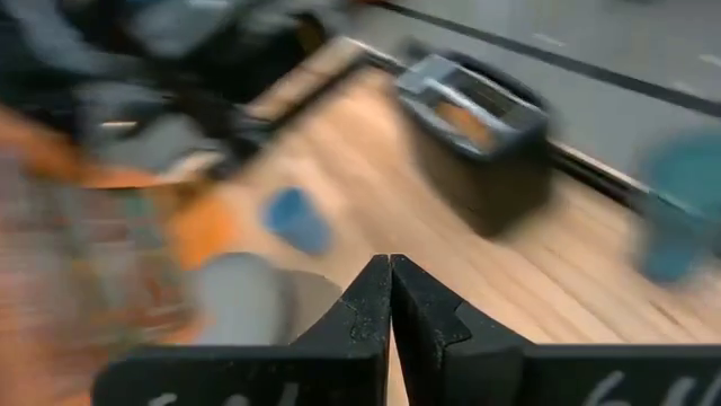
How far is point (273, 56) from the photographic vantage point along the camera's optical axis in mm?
1272

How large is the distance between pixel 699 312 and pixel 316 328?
1.538ft

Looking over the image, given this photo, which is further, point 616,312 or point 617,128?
point 617,128

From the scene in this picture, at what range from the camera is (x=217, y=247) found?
2.318 ft

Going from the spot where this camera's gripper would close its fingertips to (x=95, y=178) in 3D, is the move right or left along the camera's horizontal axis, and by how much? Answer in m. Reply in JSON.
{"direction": "left", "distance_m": 0.269}

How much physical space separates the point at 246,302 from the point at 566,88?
5.958 ft

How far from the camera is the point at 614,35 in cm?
183.5

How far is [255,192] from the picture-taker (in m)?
0.767

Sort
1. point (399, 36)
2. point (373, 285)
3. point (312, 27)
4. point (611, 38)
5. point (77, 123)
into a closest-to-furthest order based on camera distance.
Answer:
point (373, 285) → point (77, 123) → point (312, 27) → point (611, 38) → point (399, 36)

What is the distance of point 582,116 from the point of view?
1.613 meters

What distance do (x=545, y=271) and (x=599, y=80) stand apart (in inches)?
66.36

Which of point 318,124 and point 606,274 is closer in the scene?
point 606,274

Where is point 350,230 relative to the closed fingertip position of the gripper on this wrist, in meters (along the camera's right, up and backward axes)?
(-0.022, -0.022, -0.494)

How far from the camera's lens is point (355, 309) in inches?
2.76

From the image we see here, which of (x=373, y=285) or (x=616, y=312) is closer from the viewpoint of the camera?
(x=373, y=285)

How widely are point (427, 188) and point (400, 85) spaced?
6.78 inches

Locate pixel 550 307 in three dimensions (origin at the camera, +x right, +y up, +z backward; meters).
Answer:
(0.224, -0.117, -0.420)

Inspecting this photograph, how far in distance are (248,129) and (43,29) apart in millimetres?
505

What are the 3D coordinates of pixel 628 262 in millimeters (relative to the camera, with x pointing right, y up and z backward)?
(309, -64, -411)

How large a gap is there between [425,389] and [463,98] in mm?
444

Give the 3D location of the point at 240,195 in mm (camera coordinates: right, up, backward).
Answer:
(-252, 23, -781)

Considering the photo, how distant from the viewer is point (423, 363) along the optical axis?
72mm

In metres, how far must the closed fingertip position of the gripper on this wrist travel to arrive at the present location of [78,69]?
0.367

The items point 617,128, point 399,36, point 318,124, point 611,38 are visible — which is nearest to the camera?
point 318,124

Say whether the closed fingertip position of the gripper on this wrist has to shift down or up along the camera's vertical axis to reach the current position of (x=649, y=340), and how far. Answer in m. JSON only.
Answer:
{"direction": "down", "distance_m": 0.118}

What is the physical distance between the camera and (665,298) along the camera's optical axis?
14.96 inches

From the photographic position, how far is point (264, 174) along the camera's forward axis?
0.792 m
